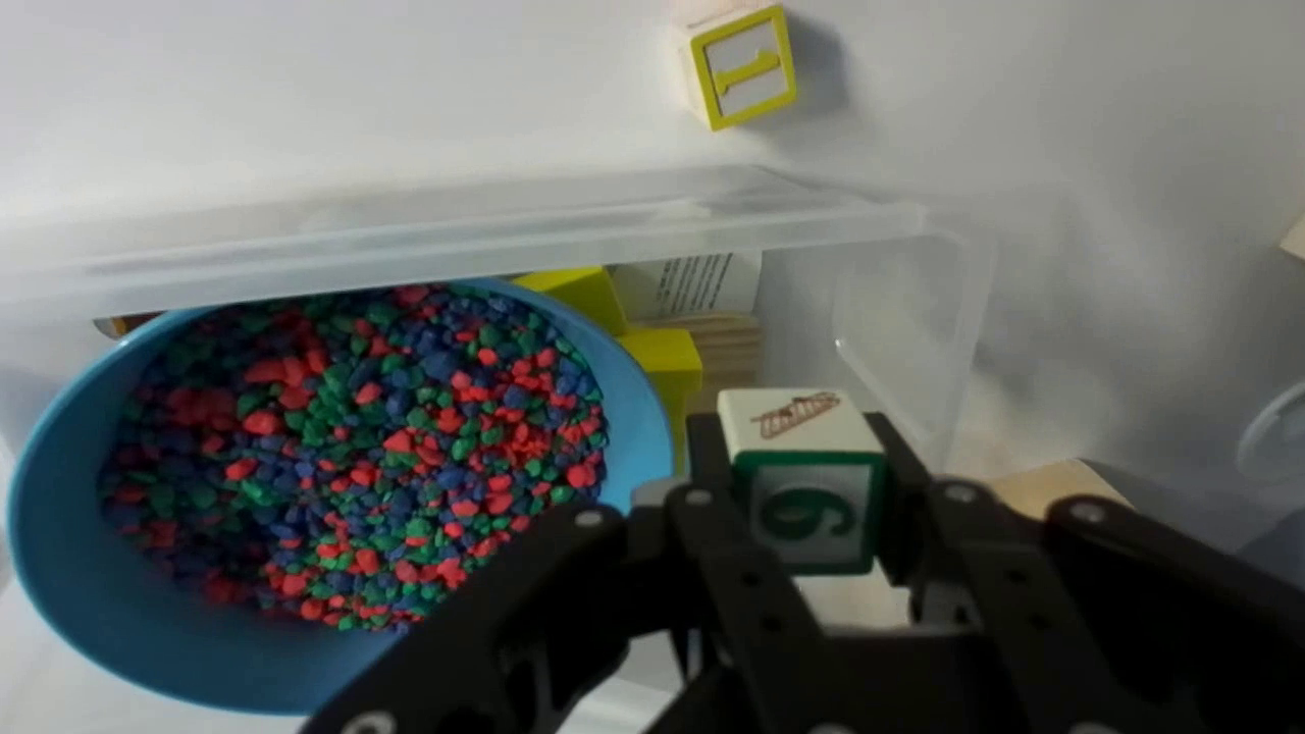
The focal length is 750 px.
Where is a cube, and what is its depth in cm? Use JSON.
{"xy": [808, 460], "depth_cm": 13.9}
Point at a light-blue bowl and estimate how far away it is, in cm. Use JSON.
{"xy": [224, 659], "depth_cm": 24.2}
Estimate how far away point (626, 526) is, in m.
0.12
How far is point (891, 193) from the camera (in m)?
0.30
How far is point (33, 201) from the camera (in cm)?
23.0
